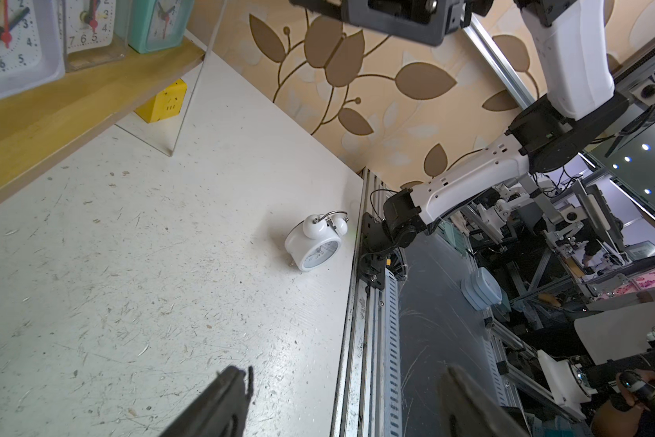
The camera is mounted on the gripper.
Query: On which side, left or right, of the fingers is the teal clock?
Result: left
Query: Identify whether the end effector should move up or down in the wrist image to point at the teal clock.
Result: up
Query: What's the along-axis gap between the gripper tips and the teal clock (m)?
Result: roughly 0.221 m
